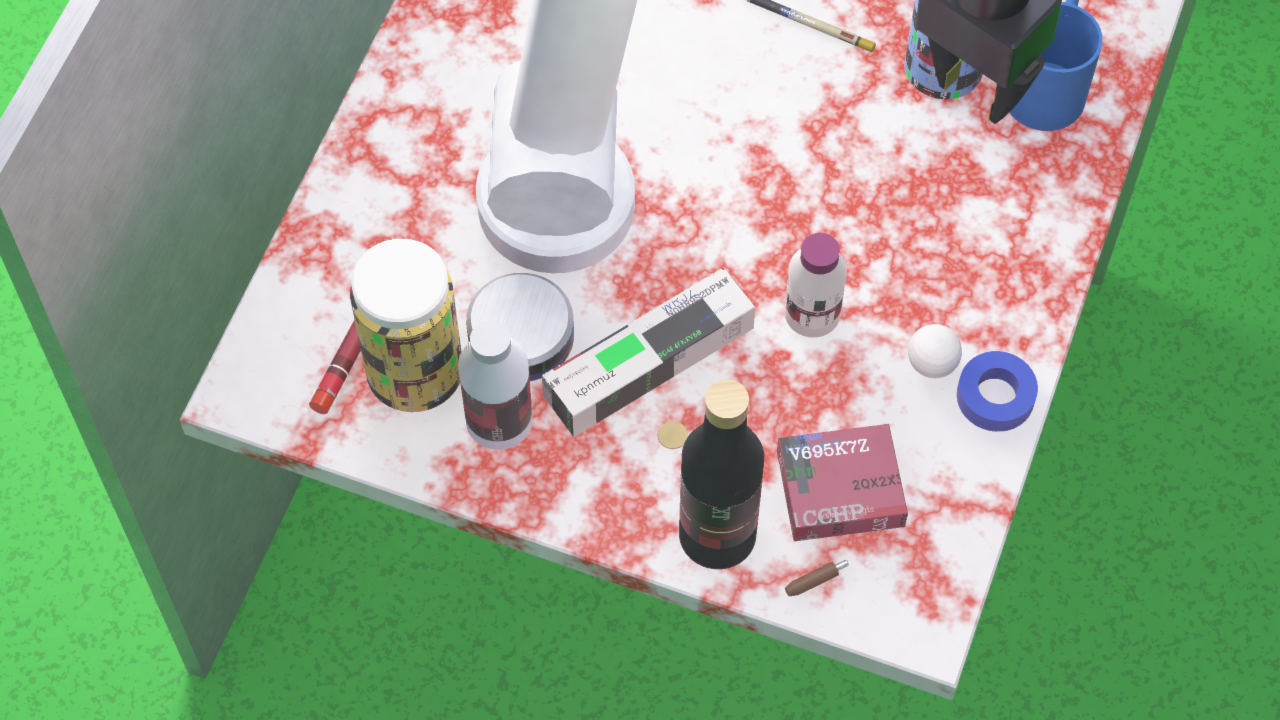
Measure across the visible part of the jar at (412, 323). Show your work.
Actual span ≈ 7.5 cm
Edge pixels: (358, 335), (456, 315)
Apparent span = √((456 - 358)² + (335 - 315)²) = 100 px
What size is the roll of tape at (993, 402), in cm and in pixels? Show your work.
Actual span ≈ 6.5 cm
Edge pixels: (987, 429), (1006, 353)
Apparent span = √((1006 - 987)² + (429 - 353)²) = 78 px
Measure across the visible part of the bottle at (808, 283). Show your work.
Actual span ≈ 4.5 cm
Edge pixels: (787, 281), (844, 288)
Apparent span = √((844 - 787)² + (288 - 281)²) = 57 px
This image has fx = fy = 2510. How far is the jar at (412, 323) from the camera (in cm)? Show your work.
Distance = focal length · actual span / apparent span = 2510 · 7.5 / 100 = 188.2 cm
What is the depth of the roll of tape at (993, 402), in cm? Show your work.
Distance = focal length · actual span / apparent span = 2510 · 6.5 / 78 = 209.2 cm
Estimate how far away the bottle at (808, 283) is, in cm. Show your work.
Distance = focal length · actual span / apparent span = 2510 · 4.5 / 57 = 198.2 cm
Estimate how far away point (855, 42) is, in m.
2.137
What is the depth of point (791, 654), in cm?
256.2
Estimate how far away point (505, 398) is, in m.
1.891
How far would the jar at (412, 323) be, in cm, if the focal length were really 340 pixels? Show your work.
Distance = focal length · actual span / apparent span = 340 · 7.5 / 100 = 25.5 cm
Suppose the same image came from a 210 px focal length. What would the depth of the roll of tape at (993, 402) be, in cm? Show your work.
Distance = focal length · actual span / apparent span = 210 · 6.5 / 78 = 17.5 cm
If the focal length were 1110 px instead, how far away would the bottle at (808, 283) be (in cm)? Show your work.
Distance = focal length · actual span / apparent span = 1110 · 4.5 / 57 = 87.6 cm
